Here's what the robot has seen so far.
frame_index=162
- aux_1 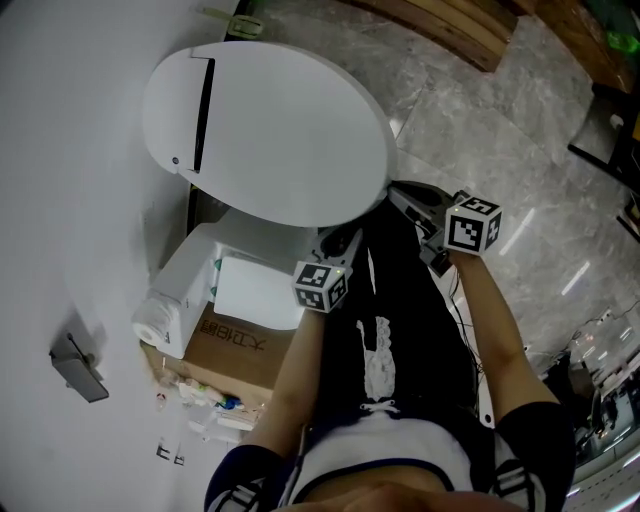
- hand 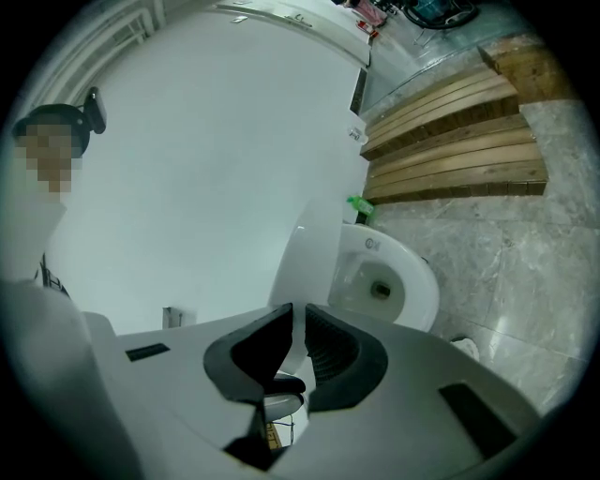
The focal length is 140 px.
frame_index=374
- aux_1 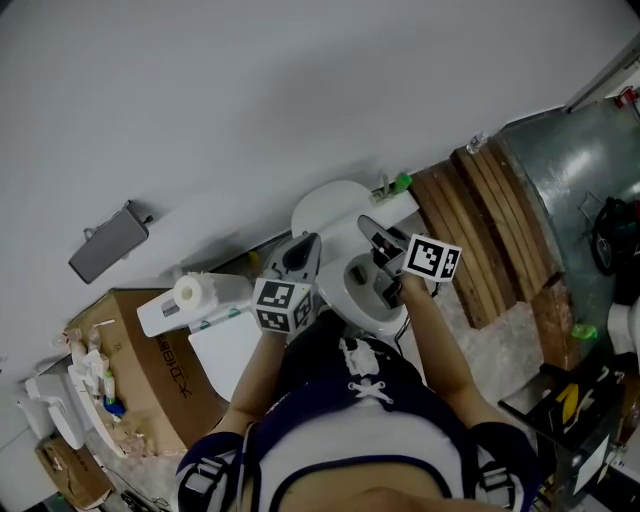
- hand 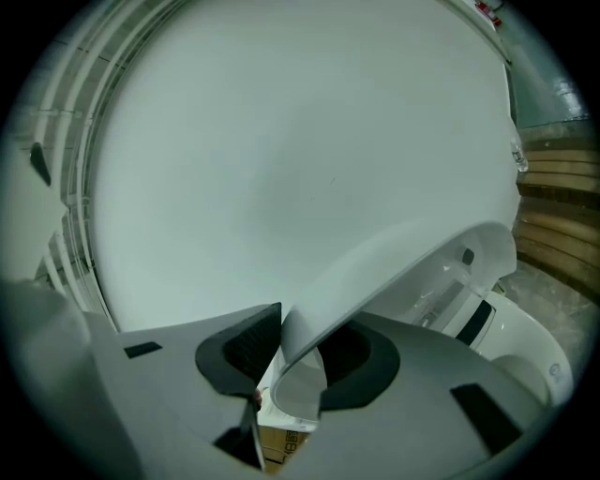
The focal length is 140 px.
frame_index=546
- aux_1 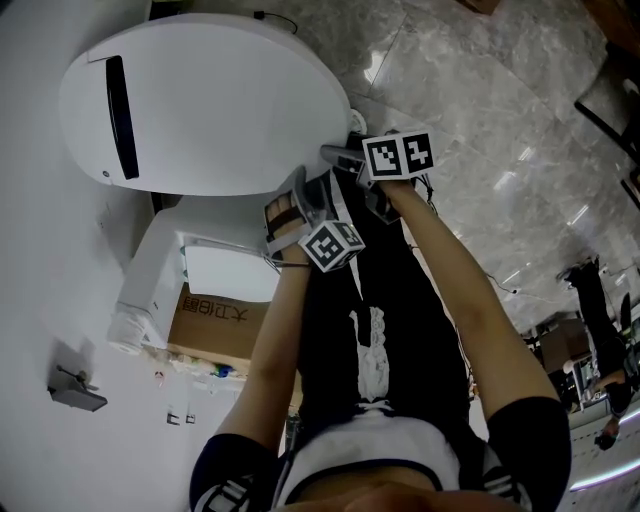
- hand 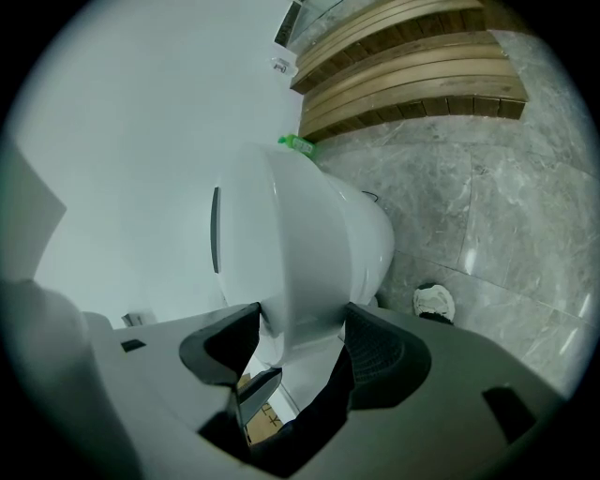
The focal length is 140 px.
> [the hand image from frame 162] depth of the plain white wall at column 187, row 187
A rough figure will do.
23 inches.
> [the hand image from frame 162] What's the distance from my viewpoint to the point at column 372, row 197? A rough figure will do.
33 inches.
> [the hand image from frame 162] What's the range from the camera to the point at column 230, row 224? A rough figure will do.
26 inches.
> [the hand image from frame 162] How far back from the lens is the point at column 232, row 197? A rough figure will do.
26 inches.
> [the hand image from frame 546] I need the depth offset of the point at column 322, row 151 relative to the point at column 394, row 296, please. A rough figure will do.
11 inches.
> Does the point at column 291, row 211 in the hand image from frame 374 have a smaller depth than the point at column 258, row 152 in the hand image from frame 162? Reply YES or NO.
YES.
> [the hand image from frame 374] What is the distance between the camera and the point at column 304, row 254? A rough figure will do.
16 inches.
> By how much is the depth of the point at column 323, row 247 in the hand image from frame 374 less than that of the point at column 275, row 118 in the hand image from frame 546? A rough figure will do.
10 inches.
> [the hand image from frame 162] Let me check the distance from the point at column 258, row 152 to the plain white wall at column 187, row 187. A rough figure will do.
16 inches.
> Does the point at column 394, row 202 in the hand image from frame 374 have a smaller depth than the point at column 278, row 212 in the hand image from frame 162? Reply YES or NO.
YES.
